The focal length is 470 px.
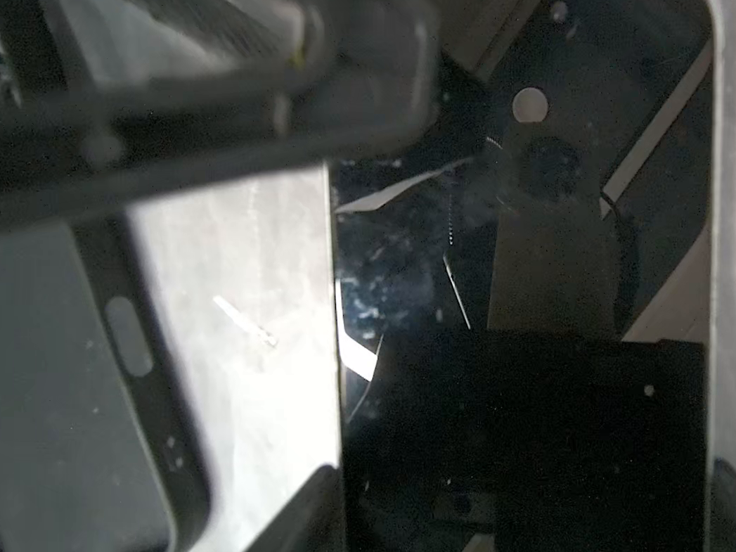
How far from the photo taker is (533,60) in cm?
8.8

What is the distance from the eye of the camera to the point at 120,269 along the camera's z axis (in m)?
0.144

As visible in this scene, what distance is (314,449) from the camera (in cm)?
12.5

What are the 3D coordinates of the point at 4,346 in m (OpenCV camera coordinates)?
(-0.090, 0.015, 0.165)

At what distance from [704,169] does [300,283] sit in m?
0.092

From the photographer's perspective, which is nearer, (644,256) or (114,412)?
(644,256)

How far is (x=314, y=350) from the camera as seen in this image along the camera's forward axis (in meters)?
0.122

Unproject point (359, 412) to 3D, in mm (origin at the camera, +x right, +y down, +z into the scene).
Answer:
(0, 27, 110)

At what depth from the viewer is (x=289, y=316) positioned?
0.124m

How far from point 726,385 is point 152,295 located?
0.444ft

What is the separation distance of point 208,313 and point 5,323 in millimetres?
62

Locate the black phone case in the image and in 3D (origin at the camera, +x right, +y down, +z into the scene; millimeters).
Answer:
(30, 394), at (-83, 27, 163)

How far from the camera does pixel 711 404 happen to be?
81 mm

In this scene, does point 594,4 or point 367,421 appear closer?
point 594,4

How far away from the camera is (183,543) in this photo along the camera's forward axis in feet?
0.473

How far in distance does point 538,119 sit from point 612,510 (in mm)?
76

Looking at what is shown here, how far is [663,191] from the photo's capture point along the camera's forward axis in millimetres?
79

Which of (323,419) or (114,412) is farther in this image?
(114,412)
